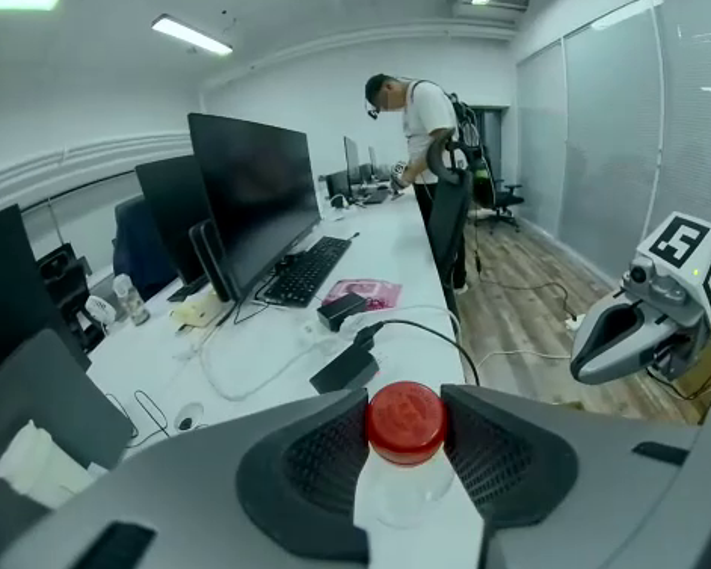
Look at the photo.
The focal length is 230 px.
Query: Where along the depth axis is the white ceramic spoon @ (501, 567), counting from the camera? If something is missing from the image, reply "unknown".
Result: unknown
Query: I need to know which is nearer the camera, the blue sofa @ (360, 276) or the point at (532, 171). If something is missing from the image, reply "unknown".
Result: unknown
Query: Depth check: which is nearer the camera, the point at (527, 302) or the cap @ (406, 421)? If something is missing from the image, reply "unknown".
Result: the cap @ (406, 421)
